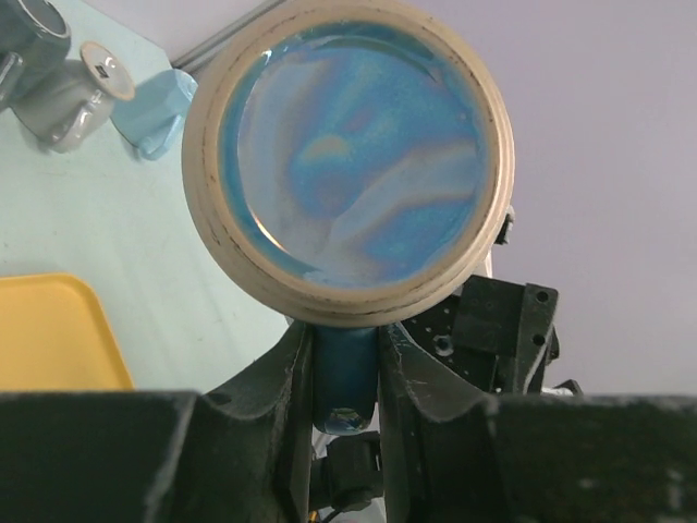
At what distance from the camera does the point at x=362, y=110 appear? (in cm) The distance from the camera to the point at x=362, y=110 is 10.2 centimetres.
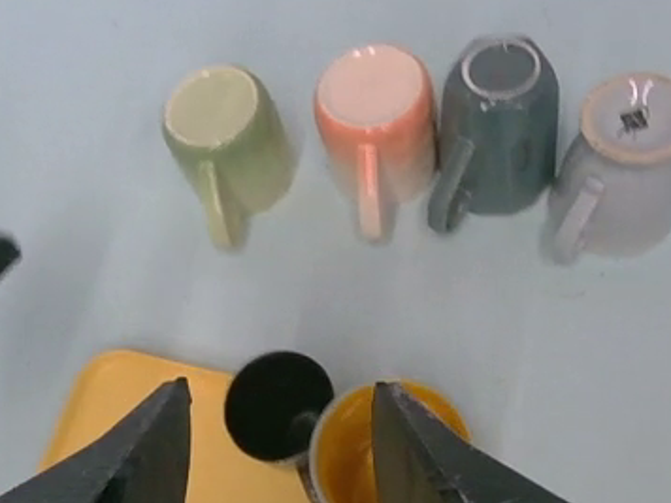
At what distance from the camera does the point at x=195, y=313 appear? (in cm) The distance from the camera to the point at x=195, y=313 is 55.6 centimetres.
